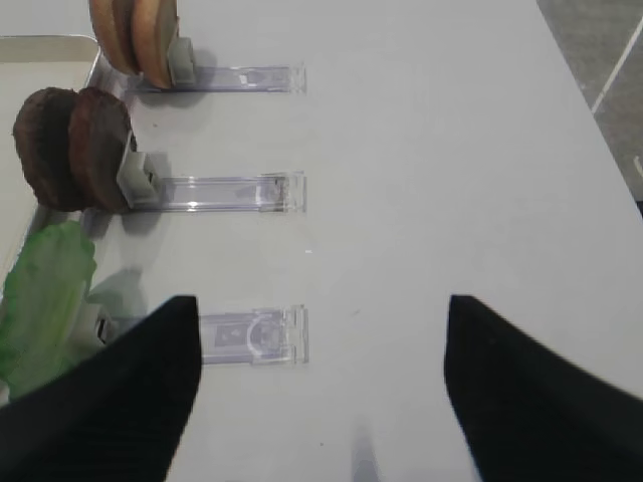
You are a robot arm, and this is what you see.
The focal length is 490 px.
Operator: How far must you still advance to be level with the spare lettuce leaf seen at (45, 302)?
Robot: approx. 12.9 cm
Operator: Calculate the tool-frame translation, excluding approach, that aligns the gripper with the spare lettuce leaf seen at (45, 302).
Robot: left 14.9 cm, down 6.9 cm
